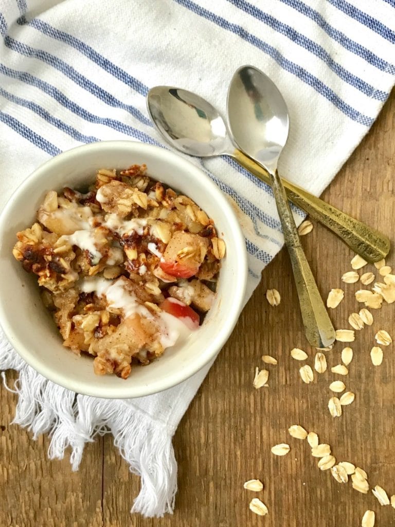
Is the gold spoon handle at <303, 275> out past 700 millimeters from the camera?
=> Nope
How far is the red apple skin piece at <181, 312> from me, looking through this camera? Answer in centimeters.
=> 34.5 centimeters
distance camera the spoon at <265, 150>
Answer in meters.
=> 0.385 meters
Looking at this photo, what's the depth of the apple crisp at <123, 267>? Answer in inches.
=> 13.6 inches
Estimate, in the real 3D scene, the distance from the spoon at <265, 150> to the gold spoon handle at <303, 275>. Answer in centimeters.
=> 6.2 centimeters
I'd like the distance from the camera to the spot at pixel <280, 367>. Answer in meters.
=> 0.398 meters
